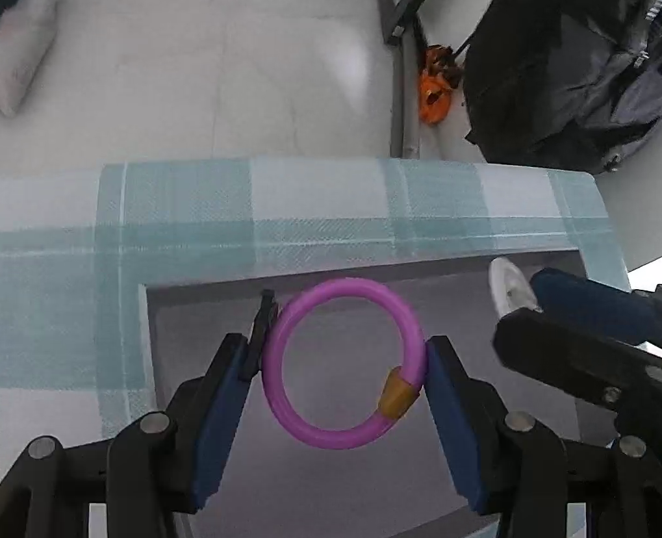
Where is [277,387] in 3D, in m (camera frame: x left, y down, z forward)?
(0.015, 0.034, 0.111)

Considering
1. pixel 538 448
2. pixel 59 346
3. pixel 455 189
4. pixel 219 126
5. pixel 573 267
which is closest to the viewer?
pixel 538 448

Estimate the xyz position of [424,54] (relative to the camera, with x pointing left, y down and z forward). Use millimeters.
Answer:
(-219, -500, 823)

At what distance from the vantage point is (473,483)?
6.7 centimetres

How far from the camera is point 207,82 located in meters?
0.709

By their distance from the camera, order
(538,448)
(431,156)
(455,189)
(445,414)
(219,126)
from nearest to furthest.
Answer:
(538,448) < (445,414) < (455,189) < (219,126) < (431,156)

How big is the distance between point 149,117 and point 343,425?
68.4 cm

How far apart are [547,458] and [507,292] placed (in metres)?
0.062

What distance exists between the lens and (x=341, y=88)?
0.810 m

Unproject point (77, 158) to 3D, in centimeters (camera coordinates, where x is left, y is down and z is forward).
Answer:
(44.1, -18.6, 57.4)

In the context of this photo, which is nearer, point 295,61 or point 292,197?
point 292,197

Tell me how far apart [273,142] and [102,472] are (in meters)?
0.704

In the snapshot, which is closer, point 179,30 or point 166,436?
point 166,436

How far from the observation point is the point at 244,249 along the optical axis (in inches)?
6.91

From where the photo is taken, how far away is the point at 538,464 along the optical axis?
0.062m

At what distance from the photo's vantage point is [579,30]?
283 mm

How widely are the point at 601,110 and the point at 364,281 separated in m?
0.395

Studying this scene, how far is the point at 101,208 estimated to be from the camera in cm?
15.8

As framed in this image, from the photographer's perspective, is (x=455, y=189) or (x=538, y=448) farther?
(x=455, y=189)

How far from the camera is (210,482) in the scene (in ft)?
0.236

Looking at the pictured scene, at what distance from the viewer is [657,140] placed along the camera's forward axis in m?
0.343

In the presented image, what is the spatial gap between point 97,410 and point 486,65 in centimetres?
54.0

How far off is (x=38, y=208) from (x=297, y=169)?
0.130 metres
